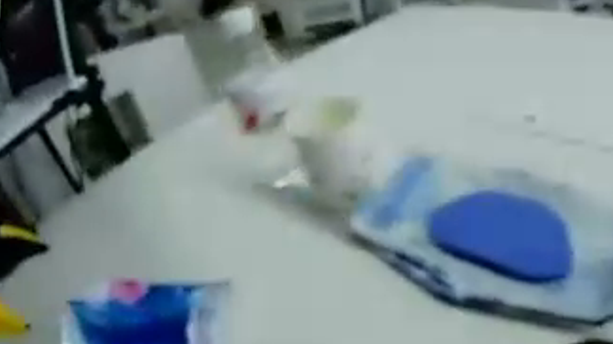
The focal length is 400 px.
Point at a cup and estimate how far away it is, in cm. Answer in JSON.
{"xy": [339, 154], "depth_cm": 30.6}
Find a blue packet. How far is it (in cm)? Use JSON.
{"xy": [167, 324], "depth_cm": 23.8}
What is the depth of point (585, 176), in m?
0.30
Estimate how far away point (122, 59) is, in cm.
180.6
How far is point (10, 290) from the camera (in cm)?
36.4
